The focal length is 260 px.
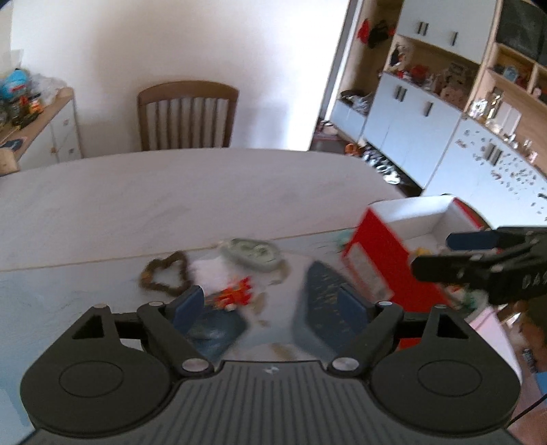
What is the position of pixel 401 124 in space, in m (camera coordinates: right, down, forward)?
(1.252, -0.996, 2.102)

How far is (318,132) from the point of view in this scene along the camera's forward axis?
2.86 meters

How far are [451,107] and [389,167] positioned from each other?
93.1 cm

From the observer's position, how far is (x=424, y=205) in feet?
1.37

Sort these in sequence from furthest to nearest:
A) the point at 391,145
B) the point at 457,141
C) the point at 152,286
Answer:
the point at 391,145
the point at 457,141
the point at 152,286

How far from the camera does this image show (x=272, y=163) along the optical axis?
0.58m

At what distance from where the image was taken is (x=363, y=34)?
226.8 cm

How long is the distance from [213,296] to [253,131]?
3.912 ft

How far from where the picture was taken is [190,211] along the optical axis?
42.3cm

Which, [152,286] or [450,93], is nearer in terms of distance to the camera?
[152,286]

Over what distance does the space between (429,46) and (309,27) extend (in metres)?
1.62

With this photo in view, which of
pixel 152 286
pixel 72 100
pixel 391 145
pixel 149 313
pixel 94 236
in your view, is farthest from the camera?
pixel 391 145

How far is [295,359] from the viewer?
0.902 ft

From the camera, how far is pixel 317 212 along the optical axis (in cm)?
48.8

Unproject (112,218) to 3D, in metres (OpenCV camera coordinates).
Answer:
(-0.266, -0.016, 0.371)

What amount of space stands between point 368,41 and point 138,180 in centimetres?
323.2

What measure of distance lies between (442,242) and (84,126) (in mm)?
1436

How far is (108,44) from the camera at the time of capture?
70.9 cm

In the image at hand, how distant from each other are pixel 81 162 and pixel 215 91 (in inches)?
28.93

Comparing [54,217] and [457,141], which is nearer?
[54,217]

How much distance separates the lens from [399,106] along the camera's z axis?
6.757 ft

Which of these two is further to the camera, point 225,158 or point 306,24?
point 306,24

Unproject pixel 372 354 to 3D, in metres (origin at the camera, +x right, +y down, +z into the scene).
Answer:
(0.029, 0.036, 0.063)
